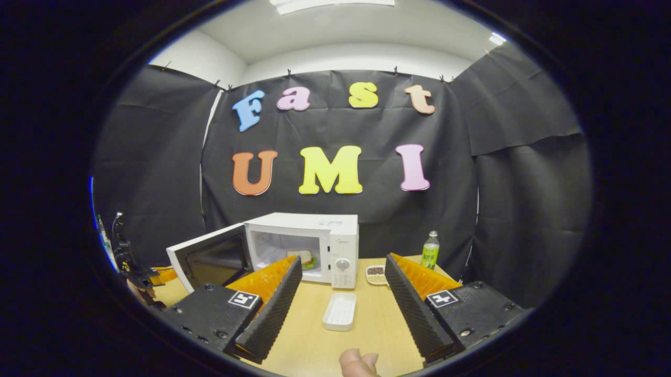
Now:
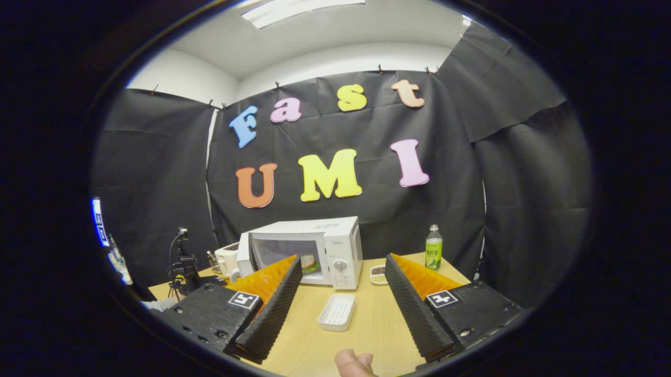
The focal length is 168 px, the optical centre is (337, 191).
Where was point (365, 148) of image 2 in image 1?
[370, 147]
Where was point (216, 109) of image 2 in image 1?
[221, 89]
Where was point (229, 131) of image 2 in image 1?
[232, 113]
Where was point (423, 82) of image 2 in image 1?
[436, 90]
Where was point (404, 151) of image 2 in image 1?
[409, 155]
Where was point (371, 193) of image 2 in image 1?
[370, 193]
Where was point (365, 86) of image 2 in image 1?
[379, 86]
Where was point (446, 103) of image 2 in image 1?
[455, 114]
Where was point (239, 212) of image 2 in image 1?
[232, 198]
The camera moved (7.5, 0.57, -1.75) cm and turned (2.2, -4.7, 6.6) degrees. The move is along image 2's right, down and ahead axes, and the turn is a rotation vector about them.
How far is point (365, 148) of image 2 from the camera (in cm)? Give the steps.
In image 1: (370, 147)
Lens distortion: too large to triangulate
Estimated depth ~ 93.3 cm
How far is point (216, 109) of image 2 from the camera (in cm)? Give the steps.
In image 1: (221, 89)
Lens distortion: too large to triangulate
Estimated depth ~ 103.8 cm
